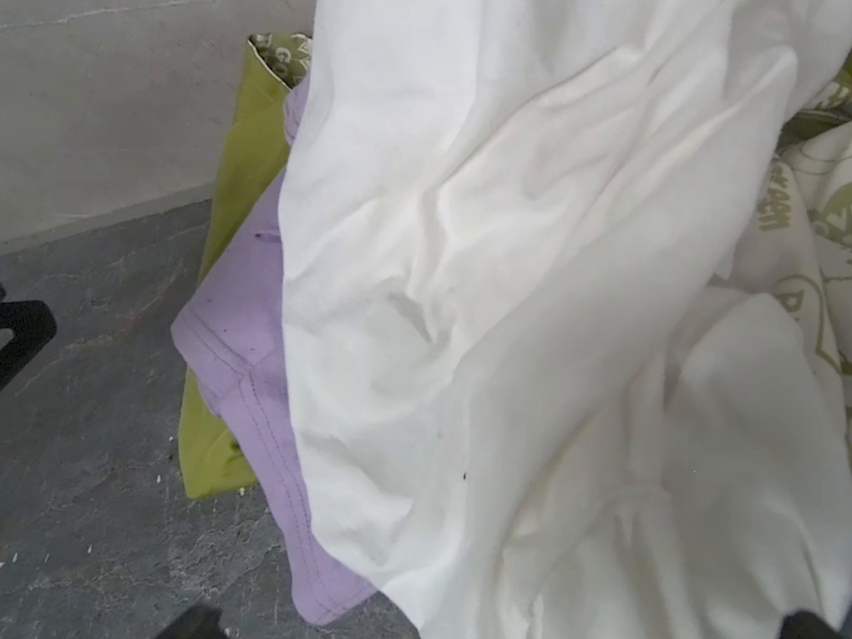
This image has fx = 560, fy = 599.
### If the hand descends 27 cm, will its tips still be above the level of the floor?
no

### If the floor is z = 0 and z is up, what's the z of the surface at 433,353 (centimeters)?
roughly 7.5 cm

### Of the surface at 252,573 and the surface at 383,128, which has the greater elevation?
the surface at 383,128

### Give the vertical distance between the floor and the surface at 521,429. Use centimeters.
roughly 9.4 cm

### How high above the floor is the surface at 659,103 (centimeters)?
roughly 10.7 cm

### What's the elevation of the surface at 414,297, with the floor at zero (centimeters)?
roughly 8.3 cm

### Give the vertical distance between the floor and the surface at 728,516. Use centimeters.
roughly 6.4 cm

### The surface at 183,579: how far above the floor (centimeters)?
roughly 0.0 cm

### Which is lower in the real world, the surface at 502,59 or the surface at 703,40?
the surface at 703,40

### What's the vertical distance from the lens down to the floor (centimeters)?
roughly 24.6 cm

